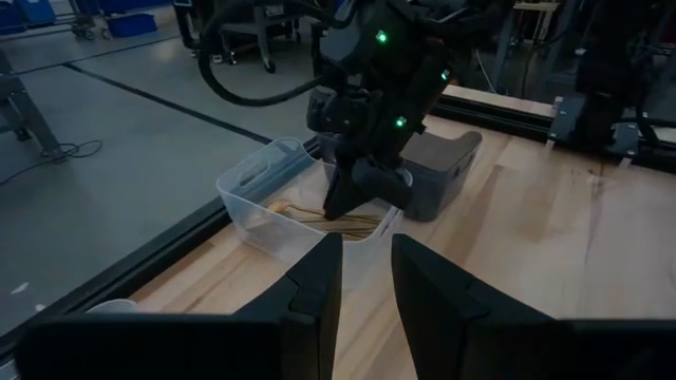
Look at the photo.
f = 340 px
### How far away does the surface at 254,93 sit from the point where this was shot, in centimeters? Answer in a sentence.
Seen from the camera, the surface at 254,93 lies at a depth of 308 centimeters.

### Identify the one closer to the camera: the surface at 493,16 or the surface at 432,236. Answer in a sentence.
For the surface at 493,16 versus the surface at 432,236, closer to the camera is the surface at 493,16.

### Can you tell how far the surface at 637,204 is from the camera, in centimeters? Tell me briefly.
The camera depth at the surface at 637,204 is 46 centimeters.

### The surface at 275,93 — depth, in centimeters? Answer in a sentence.
Judging by eye, the surface at 275,93 is 307 centimeters from the camera.

### What's the distance to the surface at 379,19 from the camera position, in centimeters? Answer in a sentence.
The camera sees the surface at 379,19 at a depth of 27 centimeters.

### how far away is the surface at 268,245 from the camera in this shot
Use centimeters. Answer in a sentence.
The distance between the lens and the surface at 268,245 is 39 centimeters.

### What distance separates the surface at 432,236 from the surface at 379,19, in centimeters? Answer in a sentence.
A string stretched from the surface at 432,236 to the surface at 379,19 would measure 26 centimeters.

